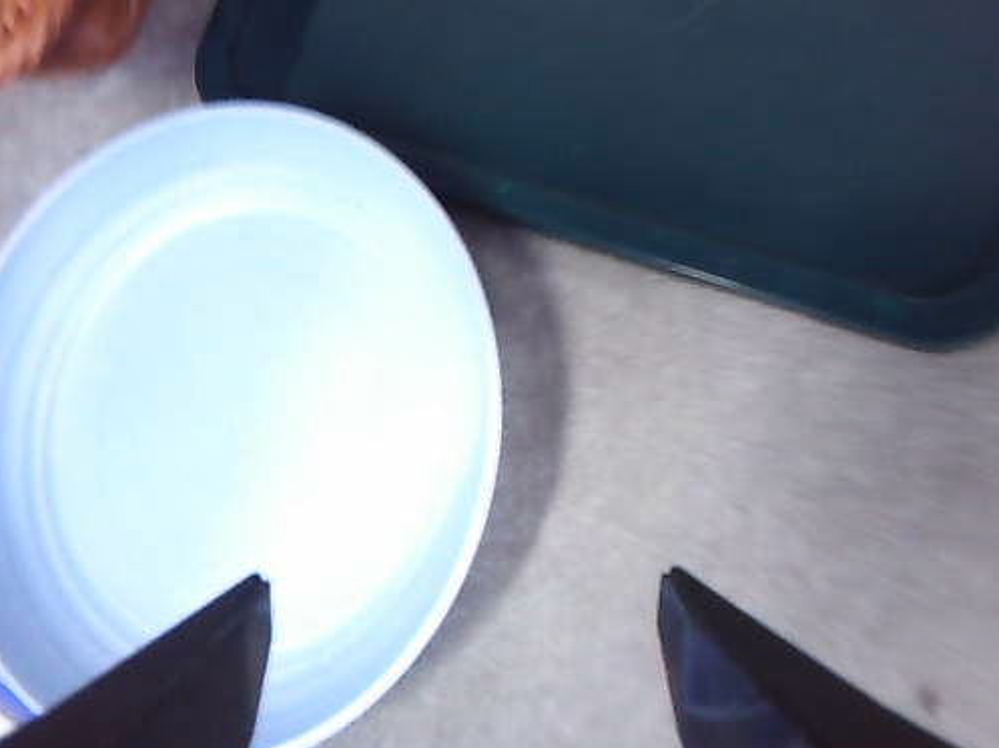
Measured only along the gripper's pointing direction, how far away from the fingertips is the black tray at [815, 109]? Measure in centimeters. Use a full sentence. The approach-axis offset between the TCP and the black tray at [815, 109] is 14.6 centimeters.
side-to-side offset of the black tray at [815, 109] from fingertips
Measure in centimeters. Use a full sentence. With respect to the gripper tips, the lateral displacement of the black tray at [815, 109] is 9.2 centimeters to the right.
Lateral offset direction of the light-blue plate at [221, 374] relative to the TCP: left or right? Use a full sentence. To reach the light-blue plate at [221, 374], the hand has to go left.
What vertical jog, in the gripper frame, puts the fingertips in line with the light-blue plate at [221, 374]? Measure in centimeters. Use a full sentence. The TCP, moving up or down in the tool frame to center on the light-blue plate at [221, 374], needs to go 3.3 centimeters down.
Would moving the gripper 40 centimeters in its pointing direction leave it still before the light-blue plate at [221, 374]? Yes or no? no
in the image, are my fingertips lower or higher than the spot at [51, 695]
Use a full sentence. The fingertips are higher in the image.
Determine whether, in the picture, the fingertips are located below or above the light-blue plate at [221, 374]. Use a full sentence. The fingertips appear below the light-blue plate at [221, 374] in the picture.
